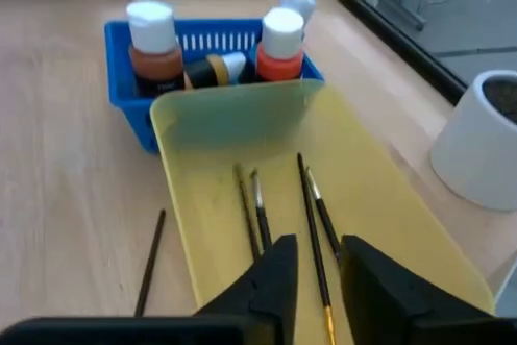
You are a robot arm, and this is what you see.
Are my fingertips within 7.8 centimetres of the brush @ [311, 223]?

no

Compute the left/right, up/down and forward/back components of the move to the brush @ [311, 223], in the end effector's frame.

0.8 centimetres to the right / 5.1 centimetres down / 12.2 centimetres forward

